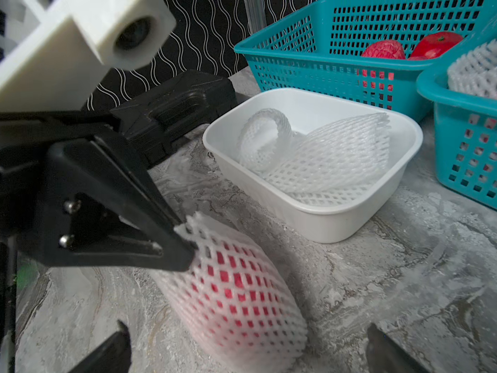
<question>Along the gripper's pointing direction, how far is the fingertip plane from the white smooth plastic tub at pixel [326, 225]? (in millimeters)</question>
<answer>Estimated 125 millimetres.</answer>
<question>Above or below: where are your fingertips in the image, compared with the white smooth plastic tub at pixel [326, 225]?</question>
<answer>The fingertips appear below the white smooth plastic tub at pixel [326, 225] in the image.</answer>
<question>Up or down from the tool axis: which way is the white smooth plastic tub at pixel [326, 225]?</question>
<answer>Go down.</answer>
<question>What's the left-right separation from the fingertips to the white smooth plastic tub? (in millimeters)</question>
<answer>Approximately 66 millimetres right.</answer>
